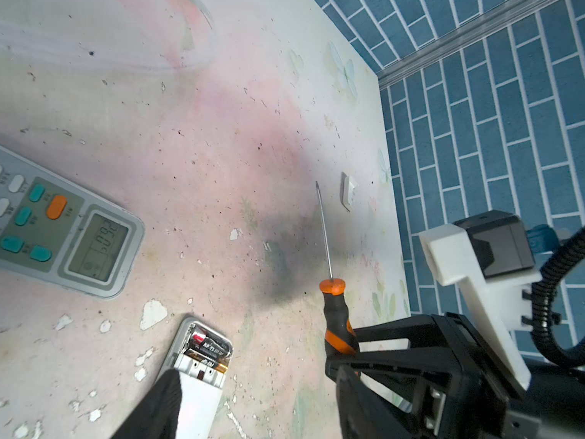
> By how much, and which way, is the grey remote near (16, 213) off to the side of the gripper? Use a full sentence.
The left-right offset of the grey remote near (16, 213) with respect to the end effector is 12.3 cm to the left.
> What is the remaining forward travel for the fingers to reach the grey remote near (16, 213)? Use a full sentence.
The remaining forward travel before the fingers are even with the grey remote near (16, 213) is 6.4 cm.
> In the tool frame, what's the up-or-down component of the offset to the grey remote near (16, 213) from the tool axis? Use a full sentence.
The up/down move of the end effector in its own frame that lines it up with the grey remote near (16, 213) is 3.5 cm up.
